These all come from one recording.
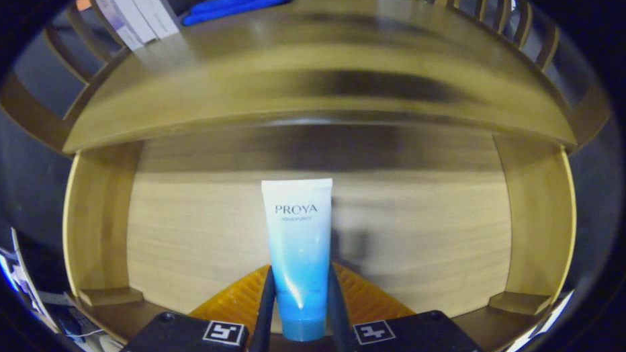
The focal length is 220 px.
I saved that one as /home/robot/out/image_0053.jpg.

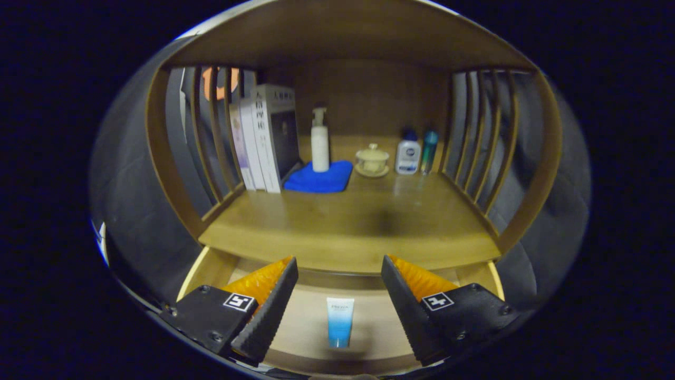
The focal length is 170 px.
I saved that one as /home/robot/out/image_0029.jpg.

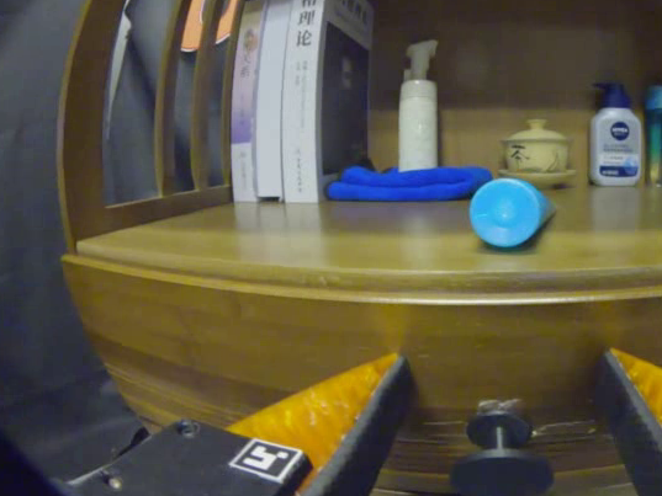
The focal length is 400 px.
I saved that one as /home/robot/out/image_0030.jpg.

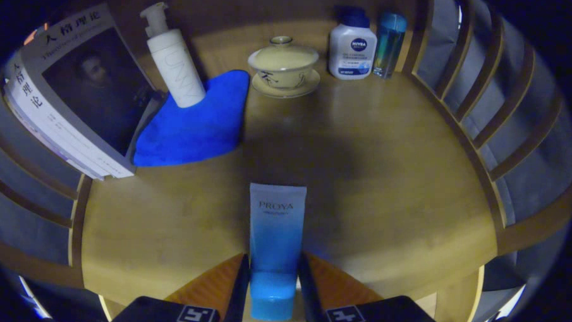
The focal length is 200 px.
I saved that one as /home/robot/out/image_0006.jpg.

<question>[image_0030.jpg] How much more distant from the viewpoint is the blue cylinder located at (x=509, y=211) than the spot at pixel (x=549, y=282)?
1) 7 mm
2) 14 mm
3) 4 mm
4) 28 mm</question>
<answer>4)</answer>
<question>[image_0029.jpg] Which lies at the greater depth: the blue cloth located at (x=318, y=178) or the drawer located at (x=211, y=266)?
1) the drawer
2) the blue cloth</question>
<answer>2)</answer>
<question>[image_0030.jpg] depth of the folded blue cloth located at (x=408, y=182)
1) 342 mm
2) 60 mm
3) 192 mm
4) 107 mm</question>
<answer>1)</answer>
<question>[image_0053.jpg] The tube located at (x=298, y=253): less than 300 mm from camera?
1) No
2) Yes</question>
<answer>2)</answer>
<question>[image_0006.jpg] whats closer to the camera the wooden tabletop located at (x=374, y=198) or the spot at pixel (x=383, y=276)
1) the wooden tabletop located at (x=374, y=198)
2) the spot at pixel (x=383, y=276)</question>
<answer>2)</answer>
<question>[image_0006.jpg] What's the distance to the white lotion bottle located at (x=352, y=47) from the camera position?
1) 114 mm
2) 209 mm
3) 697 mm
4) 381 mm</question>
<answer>2)</answer>
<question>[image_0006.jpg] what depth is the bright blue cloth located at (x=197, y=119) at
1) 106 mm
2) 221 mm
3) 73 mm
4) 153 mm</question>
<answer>2)</answer>
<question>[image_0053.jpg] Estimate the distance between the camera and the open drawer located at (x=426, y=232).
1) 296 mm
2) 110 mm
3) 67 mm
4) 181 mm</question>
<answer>4)</answer>
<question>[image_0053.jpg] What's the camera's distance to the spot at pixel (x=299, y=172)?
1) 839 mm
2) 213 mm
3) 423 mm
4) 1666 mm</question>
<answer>2)</answer>
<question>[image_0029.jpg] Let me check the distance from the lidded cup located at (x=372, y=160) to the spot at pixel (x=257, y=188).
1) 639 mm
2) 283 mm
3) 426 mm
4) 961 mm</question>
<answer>2)</answer>
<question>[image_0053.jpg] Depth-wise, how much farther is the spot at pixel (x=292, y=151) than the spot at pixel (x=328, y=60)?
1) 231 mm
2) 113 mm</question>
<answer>2)</answer>
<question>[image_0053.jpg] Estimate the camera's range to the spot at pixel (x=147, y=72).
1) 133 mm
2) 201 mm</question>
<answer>1)</answer>
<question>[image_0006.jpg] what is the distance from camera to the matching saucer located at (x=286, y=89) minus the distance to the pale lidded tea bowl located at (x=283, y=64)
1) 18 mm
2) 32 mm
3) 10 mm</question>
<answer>2)</answer>
